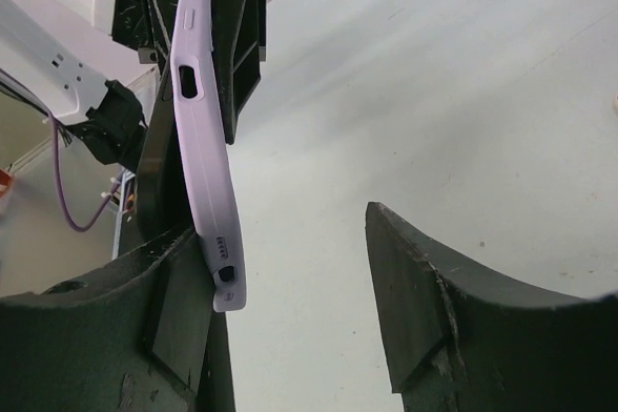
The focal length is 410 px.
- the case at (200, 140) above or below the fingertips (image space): above
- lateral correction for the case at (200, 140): left
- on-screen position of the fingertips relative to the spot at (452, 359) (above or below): above
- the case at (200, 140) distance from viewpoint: 5 inches
